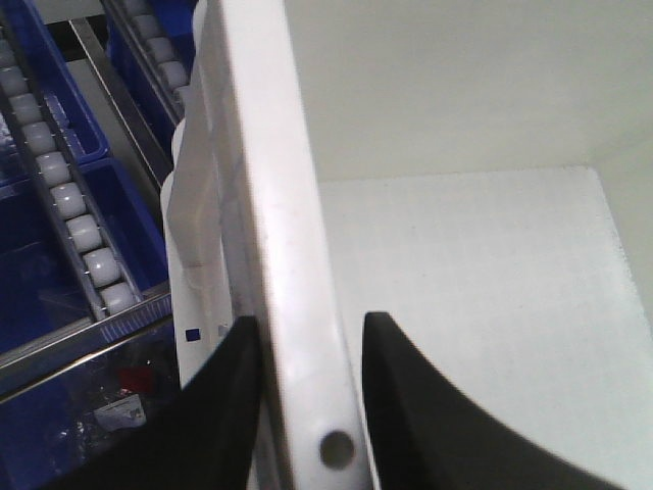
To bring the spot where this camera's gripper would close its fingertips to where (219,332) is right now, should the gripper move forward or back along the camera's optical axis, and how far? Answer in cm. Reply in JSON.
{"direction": "forward", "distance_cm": 8.5}

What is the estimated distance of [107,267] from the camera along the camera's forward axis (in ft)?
1.397

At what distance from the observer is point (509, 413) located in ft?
1.138

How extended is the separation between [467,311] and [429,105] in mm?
155

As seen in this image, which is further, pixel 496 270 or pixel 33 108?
pixel 33 108

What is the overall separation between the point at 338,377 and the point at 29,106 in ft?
1.688

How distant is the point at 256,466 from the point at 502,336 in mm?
299

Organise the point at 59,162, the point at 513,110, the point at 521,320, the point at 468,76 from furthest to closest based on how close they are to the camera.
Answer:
the point at 59,162 → the point at 521,320 → the point at 513,110 → the point at 468,76

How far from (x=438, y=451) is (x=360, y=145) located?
0.867 ft

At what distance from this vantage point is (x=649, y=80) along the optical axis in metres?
0.321

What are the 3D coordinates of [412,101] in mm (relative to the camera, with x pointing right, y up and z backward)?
(55, 68, -282)

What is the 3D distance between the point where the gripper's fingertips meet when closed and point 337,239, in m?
0.224

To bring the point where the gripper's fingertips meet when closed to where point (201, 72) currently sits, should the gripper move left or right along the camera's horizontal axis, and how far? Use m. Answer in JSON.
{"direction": "left", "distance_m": 0.037}

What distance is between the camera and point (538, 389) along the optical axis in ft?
1.185

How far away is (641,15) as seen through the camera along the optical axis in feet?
0.813

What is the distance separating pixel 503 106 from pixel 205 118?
202 mm

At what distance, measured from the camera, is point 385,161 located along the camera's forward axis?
34.8 cm

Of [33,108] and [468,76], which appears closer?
[468,76]

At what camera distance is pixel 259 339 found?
10.4 cm

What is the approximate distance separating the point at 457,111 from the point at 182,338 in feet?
0.716

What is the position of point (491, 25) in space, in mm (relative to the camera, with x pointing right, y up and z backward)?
(80, 90, -230)

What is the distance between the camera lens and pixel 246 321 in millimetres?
110

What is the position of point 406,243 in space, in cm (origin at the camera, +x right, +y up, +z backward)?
(6.6, -1.5, -36.1)

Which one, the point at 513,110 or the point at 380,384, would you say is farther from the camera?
the point at 513,110

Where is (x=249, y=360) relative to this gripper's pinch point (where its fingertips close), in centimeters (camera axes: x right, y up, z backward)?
(-1.3, 0.4, 2.6)

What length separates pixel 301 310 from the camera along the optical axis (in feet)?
0.332

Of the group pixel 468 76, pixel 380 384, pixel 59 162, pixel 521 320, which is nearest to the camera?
pixel 380 384
